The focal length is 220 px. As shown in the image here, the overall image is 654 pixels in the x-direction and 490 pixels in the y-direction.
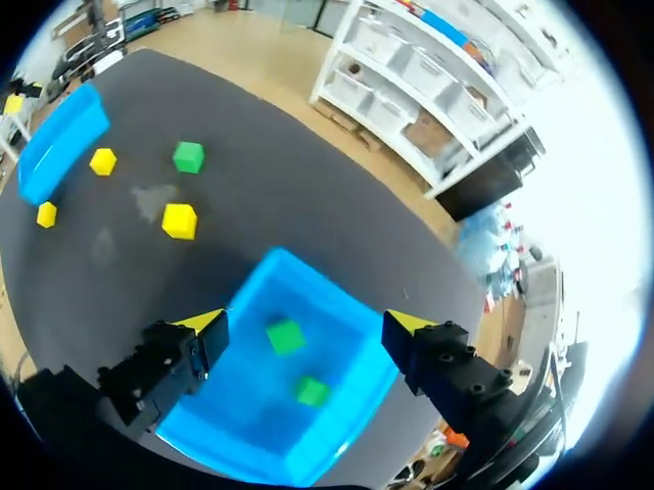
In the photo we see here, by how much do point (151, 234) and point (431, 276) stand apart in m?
0.403

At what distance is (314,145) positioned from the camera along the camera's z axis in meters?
0.314

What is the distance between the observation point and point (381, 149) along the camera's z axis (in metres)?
1.404

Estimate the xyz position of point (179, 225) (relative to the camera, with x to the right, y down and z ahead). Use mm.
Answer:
(-145, -15, 199)

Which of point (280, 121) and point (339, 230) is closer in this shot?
point (339, 230)

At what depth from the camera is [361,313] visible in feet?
0.602

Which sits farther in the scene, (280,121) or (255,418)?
(280,121)

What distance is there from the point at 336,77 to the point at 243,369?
1.515 meters

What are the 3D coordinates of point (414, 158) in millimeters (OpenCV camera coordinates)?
(649, -523, 1233)

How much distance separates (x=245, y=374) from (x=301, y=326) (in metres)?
0.086

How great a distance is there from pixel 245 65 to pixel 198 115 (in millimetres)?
1751

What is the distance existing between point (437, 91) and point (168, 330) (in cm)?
134.9

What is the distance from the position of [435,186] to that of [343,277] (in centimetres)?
134.0

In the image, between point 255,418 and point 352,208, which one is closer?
point 255,418

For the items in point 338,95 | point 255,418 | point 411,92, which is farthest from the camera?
point 338,95

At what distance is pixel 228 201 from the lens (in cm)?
25.2

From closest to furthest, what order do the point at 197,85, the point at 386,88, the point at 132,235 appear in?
the point at 132,235 → the point at 197,85 → the point at 386,88

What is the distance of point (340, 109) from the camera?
1312 mm

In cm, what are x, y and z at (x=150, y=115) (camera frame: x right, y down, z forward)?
(-29.0, -21.9, 25.2)

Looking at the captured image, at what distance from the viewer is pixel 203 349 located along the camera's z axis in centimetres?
7.0

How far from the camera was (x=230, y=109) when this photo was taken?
296 millimetres

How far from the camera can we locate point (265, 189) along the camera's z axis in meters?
0.270

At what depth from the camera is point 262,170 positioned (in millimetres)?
277
